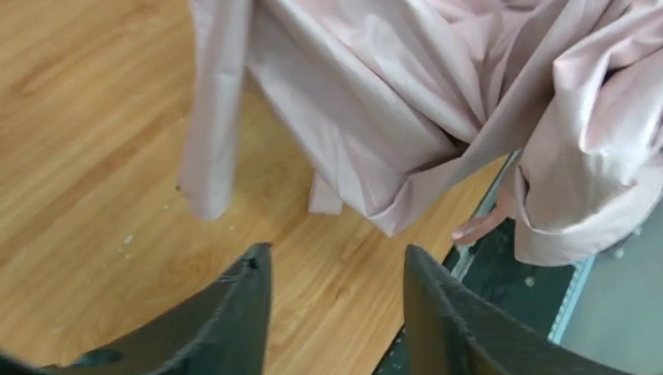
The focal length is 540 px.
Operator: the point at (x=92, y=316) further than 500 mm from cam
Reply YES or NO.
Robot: NO
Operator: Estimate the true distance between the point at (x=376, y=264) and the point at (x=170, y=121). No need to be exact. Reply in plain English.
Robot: The point at (x=170, y=121) lies at a distance from the point at (x=376, y=264) of about 21 cm.
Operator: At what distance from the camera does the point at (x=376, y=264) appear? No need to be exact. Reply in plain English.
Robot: From the lens, the point at (x=376, y=264) is about 46 cm away.
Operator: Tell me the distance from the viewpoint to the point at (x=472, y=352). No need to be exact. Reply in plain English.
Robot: Relative to the camera, the point at (x=472, y=352) sits at a depth of 8 cm.
